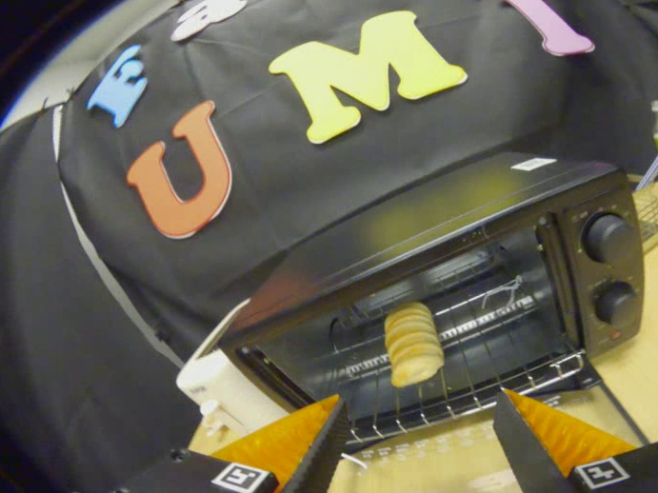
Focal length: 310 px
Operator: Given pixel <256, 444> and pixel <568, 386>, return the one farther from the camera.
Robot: Pixel <568, 386>
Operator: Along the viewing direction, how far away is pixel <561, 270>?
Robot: 6.1 inches
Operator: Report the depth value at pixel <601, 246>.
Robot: 5.1 inches
